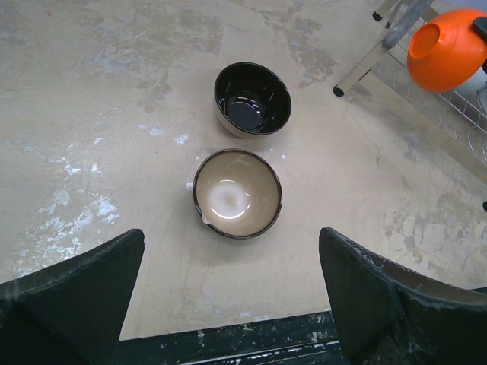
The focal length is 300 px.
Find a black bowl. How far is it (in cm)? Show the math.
Position in the image: (253, 99)
Opposite edges: (215, 99), (290, 99)
Size in the image = 290 − 215 = 75 px
Real size ≈ 10.8 cm
Depth = focal length × real size ÷ size in the image = 300 × 10.8 ÷ 75 = 43.2 cm
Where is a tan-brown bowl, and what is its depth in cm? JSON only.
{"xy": [237, 190], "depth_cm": 40.7}
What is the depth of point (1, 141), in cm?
34.1
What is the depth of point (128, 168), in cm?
38.0
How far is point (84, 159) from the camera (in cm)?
36.5
